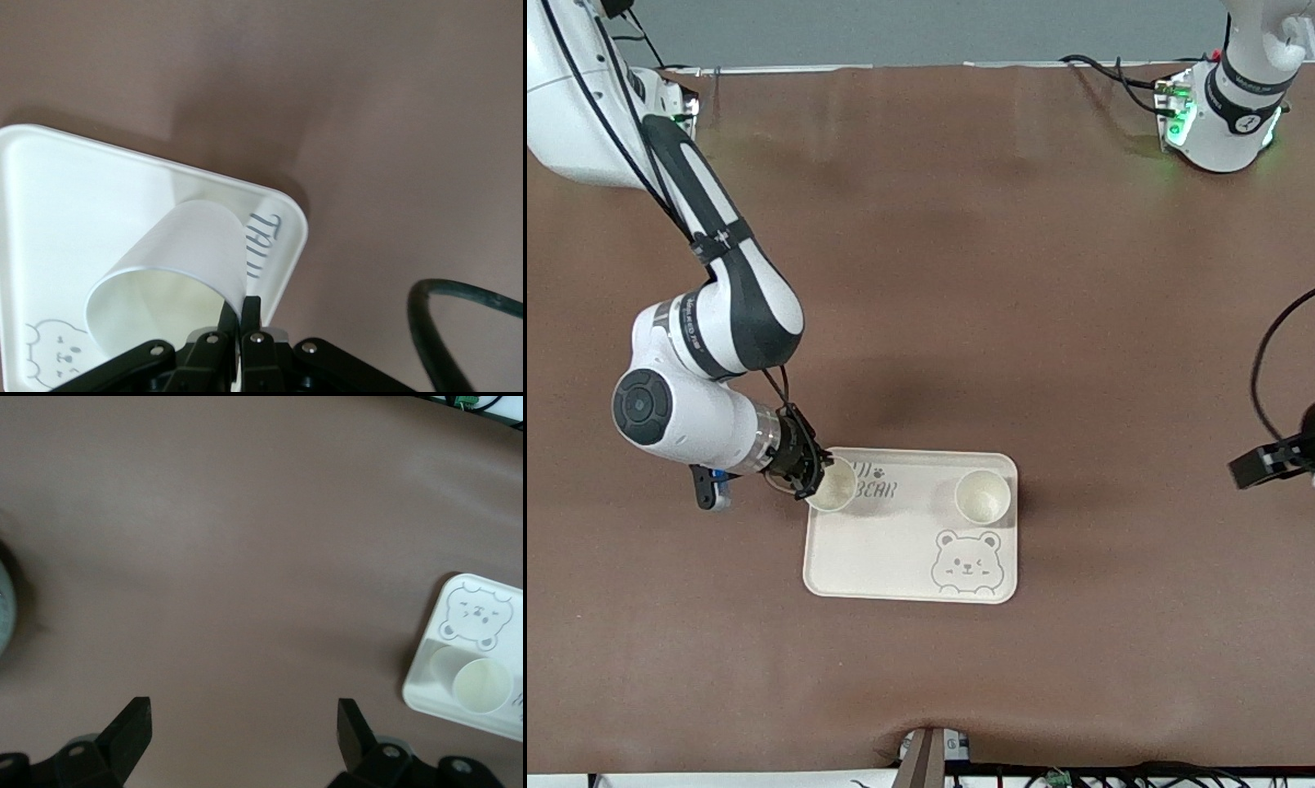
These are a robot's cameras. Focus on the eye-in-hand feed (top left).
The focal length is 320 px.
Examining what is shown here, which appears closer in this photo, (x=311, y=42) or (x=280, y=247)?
(x=311, y=42)

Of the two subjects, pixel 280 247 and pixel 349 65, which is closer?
pixel 349 65

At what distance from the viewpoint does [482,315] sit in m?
0.287

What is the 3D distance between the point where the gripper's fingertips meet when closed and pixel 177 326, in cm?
3.9

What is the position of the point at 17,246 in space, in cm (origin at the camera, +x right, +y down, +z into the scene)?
(-19.2, 3.8, 24.5)

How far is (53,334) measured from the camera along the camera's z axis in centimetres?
29.1

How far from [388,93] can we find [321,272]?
147mm

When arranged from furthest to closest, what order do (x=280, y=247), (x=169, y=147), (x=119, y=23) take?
(x=280, y=247) > (x=169, y=147) > (x=119, y=23)

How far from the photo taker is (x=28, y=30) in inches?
7.17

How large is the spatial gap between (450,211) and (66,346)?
361 mm

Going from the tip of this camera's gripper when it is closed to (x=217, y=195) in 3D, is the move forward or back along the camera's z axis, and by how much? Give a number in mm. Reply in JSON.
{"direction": "forward", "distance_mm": 61}

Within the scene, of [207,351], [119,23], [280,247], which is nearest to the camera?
[207,351]

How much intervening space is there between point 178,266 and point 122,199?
12.1 cm

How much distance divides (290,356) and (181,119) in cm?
15.6

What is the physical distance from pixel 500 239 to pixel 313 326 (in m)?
0.172

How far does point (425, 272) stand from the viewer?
0.865 ft

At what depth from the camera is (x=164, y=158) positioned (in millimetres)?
215

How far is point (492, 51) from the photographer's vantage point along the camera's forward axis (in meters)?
0.188

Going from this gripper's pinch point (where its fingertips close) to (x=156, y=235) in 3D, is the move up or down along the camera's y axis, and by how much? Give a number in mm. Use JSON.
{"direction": "up", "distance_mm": 41}

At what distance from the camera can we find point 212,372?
0.304 ft

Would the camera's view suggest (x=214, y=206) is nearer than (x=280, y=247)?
Yes

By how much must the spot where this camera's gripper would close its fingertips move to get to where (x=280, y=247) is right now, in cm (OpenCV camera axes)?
(2.3, -2.2, 8.0)

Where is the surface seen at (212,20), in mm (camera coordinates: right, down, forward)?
(-29, -102, 180)

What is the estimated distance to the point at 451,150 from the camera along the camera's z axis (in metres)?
0.216

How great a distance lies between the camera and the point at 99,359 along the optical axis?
309 millimetres

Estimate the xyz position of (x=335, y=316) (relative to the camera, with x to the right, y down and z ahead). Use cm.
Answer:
(6.5, 10.8, 28.6)

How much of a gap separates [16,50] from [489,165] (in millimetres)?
315
